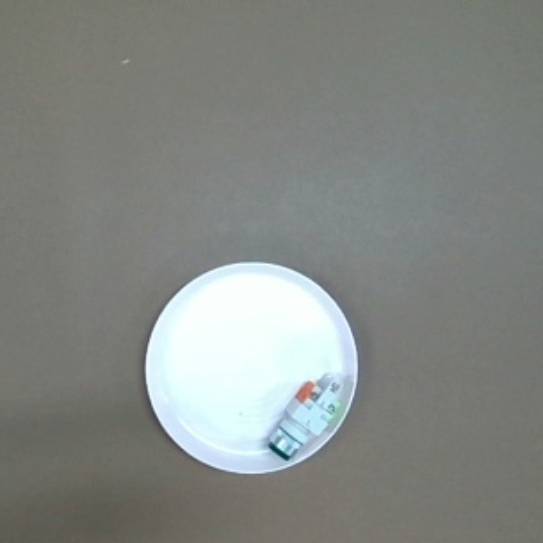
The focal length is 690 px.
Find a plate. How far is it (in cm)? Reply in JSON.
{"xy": [250, 333], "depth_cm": 61.1}
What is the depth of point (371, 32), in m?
0.589
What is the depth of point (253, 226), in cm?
60.4
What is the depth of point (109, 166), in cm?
59.6
